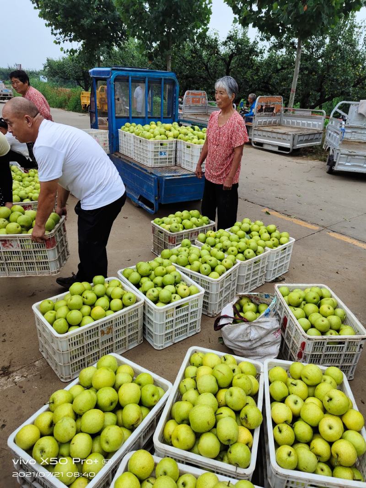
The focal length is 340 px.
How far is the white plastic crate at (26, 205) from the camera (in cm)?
471.5
